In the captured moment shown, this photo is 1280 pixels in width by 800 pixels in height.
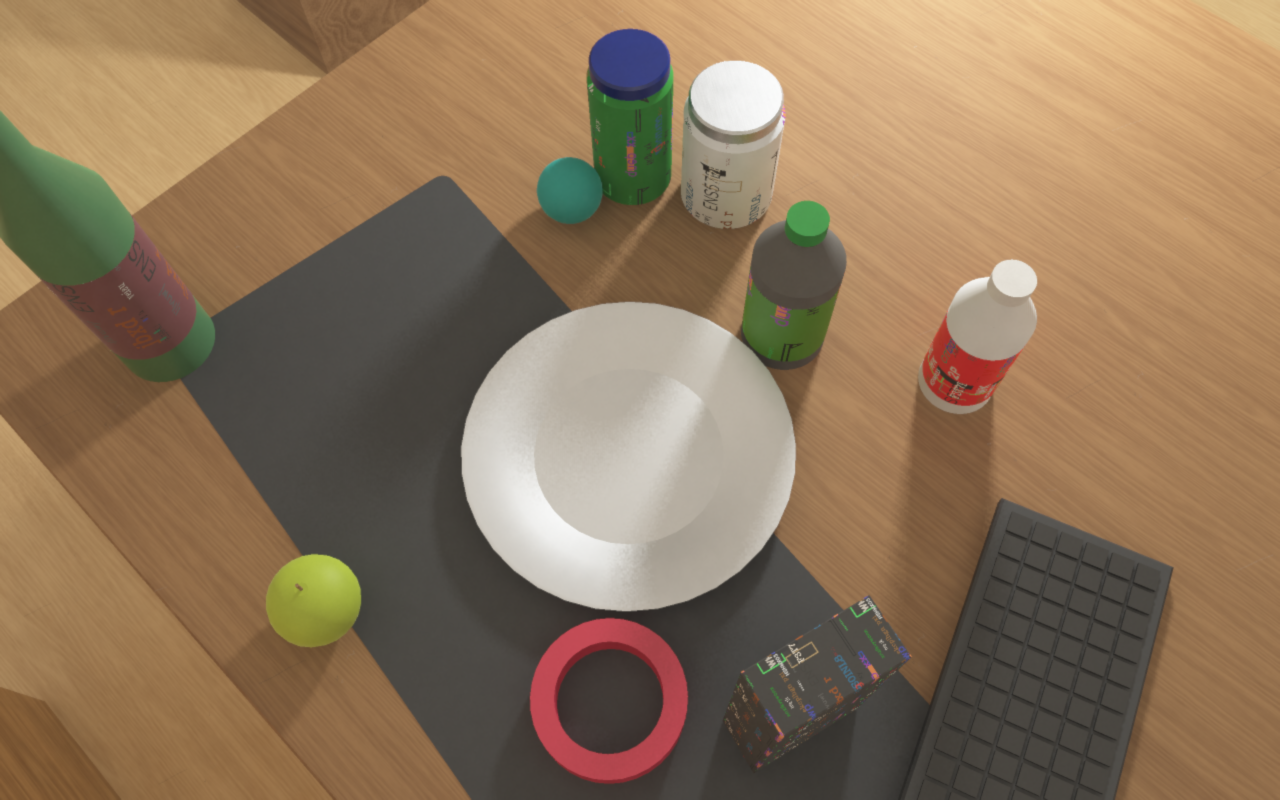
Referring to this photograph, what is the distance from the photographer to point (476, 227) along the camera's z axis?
92.0cm

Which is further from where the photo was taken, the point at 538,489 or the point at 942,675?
the point at 538,489

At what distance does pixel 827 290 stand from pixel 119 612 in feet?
3.633

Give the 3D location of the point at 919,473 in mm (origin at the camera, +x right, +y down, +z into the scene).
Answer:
(218, 57, 814)

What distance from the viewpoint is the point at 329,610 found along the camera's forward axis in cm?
72.0

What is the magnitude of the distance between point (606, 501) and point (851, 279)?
289mm

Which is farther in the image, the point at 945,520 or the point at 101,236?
the point at 945,520

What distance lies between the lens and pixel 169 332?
2.659 feet

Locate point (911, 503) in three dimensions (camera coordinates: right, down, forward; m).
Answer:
(0.209, 0.080, 0.804)

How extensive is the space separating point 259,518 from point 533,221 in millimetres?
340

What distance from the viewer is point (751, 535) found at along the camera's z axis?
777 mm

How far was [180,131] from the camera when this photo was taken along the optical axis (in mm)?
1742

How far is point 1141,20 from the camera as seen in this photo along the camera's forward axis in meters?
1.014

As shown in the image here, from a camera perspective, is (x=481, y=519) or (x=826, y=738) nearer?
(x=826, y=738)

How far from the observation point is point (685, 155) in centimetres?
86.2

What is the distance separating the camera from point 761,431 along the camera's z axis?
81.7 cm

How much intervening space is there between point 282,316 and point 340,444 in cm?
13.4

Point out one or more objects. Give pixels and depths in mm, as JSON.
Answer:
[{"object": "jar", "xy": [631, 115], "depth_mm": 815}, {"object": "bottle", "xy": [980, 338], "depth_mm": 738}]
